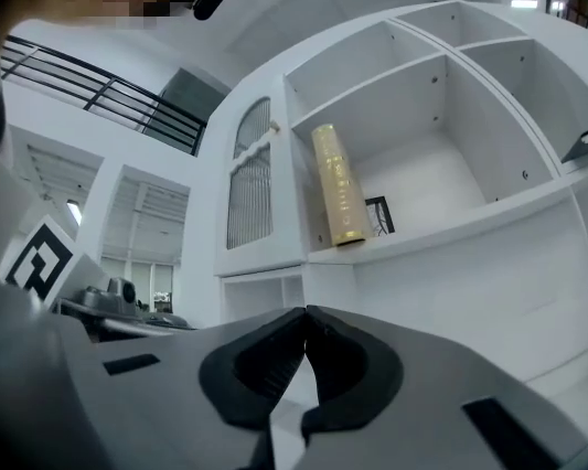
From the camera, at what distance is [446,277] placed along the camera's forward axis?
29.2 cm

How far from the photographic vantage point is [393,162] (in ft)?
1.35

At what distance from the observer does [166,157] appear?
1.51 m

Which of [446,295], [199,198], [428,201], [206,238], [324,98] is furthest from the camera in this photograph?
[199,198]

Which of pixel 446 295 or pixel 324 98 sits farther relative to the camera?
pixel 324 98

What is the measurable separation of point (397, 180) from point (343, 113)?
23.6 cm

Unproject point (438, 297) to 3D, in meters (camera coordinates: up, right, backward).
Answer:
(-0.152, 0.331, -0.295)

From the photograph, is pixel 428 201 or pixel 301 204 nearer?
pixel 301 204

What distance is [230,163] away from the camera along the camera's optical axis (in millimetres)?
500

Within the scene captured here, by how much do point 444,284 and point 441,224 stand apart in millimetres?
251

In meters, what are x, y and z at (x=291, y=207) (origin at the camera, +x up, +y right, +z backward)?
(0.048, -0.004, -0.292)

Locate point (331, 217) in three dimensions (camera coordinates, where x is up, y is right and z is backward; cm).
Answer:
(2.5, 5.5, -24.1)

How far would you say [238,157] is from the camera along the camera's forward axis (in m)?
0.47

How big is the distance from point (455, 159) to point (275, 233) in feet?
1.64

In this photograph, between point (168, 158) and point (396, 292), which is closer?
point (396, 292)

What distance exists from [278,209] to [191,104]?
428.6 cm

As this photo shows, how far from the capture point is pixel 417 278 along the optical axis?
33.4 cm

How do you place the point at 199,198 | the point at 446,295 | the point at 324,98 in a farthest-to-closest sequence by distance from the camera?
the point at 199,198
the point at 324,98
the point at 446,295

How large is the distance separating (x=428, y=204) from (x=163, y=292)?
25.172ft

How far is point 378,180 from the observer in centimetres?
43.3

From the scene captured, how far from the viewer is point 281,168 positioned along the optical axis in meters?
0.33

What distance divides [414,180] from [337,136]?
274 mm

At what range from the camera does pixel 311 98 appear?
52.3 cm
